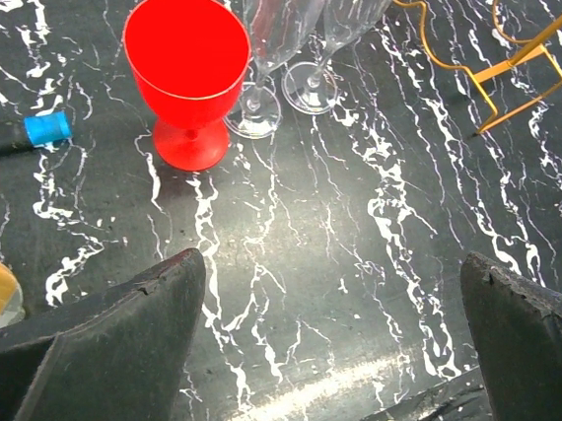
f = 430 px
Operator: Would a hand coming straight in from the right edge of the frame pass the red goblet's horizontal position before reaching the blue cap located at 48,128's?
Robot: yes
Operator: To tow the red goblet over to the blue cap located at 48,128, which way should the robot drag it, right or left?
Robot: left
